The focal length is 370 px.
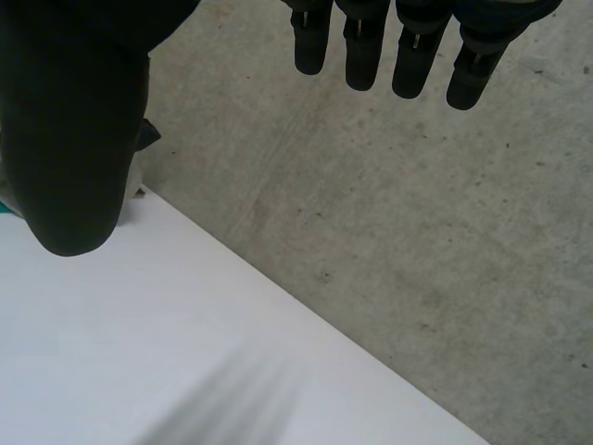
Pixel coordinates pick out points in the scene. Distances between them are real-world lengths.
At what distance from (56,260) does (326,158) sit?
0.465 metres

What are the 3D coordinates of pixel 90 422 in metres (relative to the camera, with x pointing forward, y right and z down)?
(0.295, -0.166, 0.166)

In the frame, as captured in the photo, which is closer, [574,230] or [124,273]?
[124,273]

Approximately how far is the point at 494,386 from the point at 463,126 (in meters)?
0.457

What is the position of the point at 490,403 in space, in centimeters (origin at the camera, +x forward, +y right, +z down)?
(64.1, 35.0, 32.7)

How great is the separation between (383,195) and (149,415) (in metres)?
0.503

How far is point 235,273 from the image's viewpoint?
2.235ft

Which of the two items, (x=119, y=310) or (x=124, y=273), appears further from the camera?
(x=124, y=273)

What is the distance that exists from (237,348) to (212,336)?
3.7 cm

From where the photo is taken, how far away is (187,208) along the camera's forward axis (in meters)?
0.797

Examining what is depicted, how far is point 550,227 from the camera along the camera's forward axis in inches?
23.33

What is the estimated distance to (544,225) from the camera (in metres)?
0.595

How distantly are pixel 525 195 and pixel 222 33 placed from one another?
0.644m

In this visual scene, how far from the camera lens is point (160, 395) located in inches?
13.88

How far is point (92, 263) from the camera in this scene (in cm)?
46.9

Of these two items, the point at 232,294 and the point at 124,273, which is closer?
the point at 124,273

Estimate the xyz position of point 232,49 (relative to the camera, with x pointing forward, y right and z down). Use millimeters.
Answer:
(737, -124, -344)

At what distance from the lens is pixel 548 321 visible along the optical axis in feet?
1.980

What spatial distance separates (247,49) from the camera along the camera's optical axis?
2.387 feet

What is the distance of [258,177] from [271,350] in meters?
0.353

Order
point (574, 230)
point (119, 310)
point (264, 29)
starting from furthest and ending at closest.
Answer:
point (264, 29)
point (574, 230)
point (119, 310)

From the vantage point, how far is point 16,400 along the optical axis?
27.9 cm

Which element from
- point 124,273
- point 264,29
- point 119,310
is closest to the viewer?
point 119,310
